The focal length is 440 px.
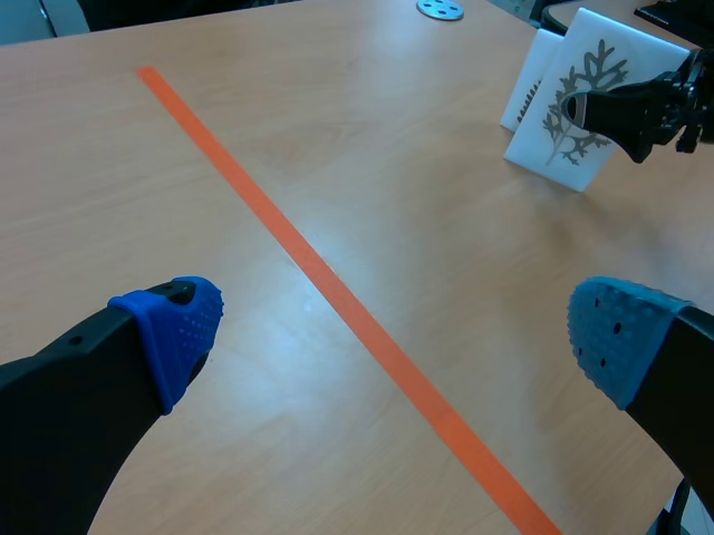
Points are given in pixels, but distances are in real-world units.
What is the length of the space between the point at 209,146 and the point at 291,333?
0.204 metres

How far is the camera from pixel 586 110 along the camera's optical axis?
358mm

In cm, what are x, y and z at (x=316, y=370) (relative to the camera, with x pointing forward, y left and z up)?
(28.6, 2.9, -6.2)

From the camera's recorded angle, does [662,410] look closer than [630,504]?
Yes

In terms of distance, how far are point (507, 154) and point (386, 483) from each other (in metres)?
0.333

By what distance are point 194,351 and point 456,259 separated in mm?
285

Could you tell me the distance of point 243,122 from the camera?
1.372ft

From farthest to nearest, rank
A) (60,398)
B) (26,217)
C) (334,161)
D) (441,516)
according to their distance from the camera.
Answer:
(334,161) → (26,217) → (441,516) → (60,398)

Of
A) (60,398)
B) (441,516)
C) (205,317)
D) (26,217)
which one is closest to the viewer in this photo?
(60,398)

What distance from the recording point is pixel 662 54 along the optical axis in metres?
0.337

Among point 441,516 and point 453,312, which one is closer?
point 441,516

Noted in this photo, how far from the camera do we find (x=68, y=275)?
300mm

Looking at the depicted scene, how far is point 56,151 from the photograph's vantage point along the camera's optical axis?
36.6cm

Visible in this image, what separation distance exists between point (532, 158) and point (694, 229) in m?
0.170

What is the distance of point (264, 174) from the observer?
382mm

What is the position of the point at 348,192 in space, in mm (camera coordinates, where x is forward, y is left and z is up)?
(383, 11, 73)

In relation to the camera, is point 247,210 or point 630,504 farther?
point 247,210

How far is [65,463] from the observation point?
6.7 centimetres

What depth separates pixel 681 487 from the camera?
0.278 metres

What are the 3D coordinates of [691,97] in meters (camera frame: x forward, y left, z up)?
(0.310, -0.236, 0.128)

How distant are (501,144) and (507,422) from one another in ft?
0.963

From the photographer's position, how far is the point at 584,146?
415 mm

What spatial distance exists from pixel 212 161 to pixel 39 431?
0.354 meters
